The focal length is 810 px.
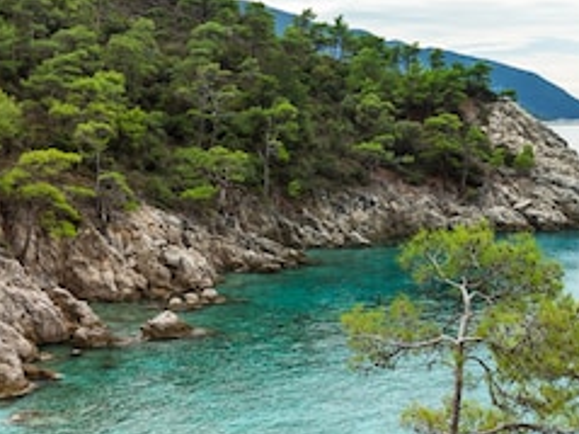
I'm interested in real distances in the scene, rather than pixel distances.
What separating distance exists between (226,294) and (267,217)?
45.3 feet

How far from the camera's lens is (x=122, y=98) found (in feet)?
171

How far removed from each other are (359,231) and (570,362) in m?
49.4

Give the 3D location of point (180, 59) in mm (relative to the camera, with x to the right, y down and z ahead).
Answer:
(-7732, -11685, 62442)

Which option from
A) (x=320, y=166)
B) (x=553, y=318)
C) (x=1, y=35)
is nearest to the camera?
(x=553, y=318)

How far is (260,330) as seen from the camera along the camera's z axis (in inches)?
1461

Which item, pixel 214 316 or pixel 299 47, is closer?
pixel 214 316

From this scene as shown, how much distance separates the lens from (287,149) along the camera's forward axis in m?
61.1

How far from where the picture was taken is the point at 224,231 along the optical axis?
5328cm

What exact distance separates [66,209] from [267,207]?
1935 centimetres

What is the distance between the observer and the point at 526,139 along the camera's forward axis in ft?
250

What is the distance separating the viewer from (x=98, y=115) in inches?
1889

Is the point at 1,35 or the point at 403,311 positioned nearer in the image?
the point at 403,311

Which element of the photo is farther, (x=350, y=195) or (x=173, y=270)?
(x=350, y=195)

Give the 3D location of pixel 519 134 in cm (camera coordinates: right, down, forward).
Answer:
(2234, -803, 7624)

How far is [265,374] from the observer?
31.0 meters

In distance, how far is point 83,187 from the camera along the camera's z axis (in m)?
42.8

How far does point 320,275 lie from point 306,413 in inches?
897

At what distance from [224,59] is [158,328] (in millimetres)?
35102

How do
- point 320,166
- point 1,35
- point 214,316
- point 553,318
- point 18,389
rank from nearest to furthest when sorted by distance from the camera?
point 553,318 < point 18,389 < point 214,316 < point 1,35 < point 320,166

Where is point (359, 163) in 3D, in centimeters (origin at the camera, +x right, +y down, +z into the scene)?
(587, -436, 6626)

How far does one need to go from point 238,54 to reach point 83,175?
2422cm

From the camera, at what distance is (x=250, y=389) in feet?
96.3
